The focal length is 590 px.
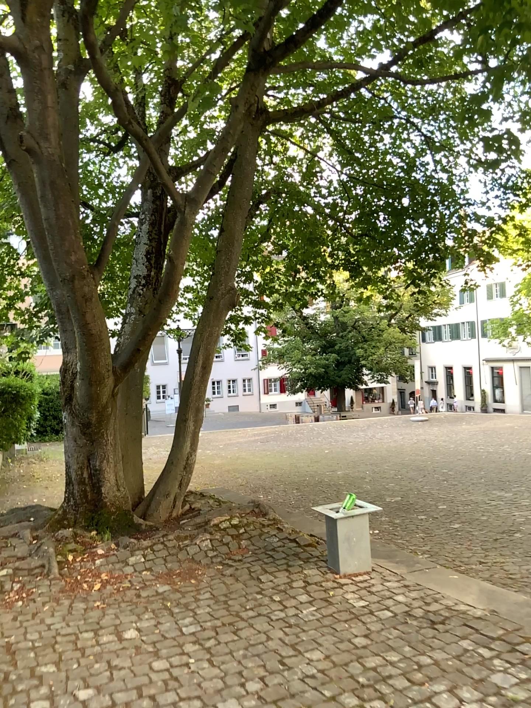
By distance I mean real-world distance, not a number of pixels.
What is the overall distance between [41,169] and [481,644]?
3797 millimetres

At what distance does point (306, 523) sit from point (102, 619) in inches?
80.7

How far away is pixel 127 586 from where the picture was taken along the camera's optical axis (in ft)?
12.2

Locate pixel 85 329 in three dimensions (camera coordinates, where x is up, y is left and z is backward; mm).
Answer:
(129, 1345, -4438)

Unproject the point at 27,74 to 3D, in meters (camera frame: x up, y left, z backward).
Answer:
(1.70, 1.48, -3.68)

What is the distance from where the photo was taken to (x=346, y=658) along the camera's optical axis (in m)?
2.69

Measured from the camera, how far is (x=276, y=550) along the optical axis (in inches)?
167

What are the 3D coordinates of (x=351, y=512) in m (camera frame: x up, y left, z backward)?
(-1.11, -0.59, -3.97)

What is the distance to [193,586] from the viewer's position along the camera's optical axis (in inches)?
145

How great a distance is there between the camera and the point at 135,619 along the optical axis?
322cm

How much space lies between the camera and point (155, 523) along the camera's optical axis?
485cm

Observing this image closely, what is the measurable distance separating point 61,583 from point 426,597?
7.41 feet

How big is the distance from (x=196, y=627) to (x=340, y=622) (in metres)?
0.75

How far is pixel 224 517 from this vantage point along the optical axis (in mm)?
4980

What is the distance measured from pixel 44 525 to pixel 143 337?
1.80 meters

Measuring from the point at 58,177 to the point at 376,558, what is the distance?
11.1ft

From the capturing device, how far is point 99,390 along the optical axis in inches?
186

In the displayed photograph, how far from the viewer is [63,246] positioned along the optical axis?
3.94 metres
